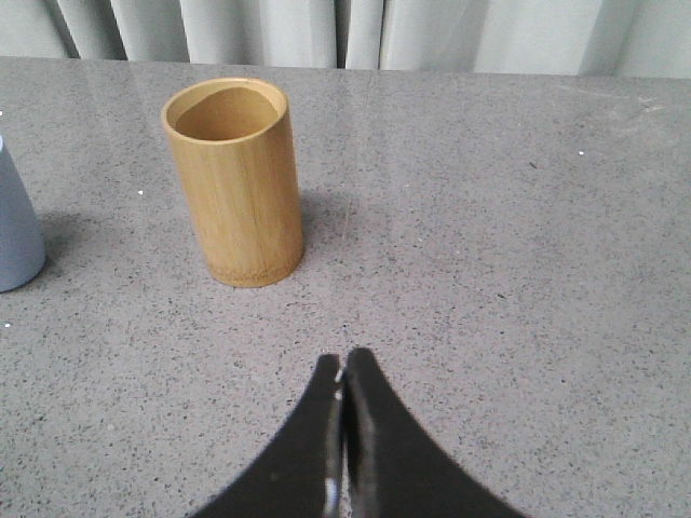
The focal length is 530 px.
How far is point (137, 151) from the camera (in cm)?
52.4
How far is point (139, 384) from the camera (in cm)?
33.7
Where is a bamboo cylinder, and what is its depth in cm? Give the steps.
Pixel: (227, 124)
Edges: (221, 79), (246, 286)
Size in pixels = sqrt((246 - 221)**2 + (286 - 79)**2) = 209 px
Actual size ~ 14.4 cm
Distance = focal length * actual size / size in pixels = 530 * 14.4 / 209 = 36.5 cm
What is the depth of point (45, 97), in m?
0.60
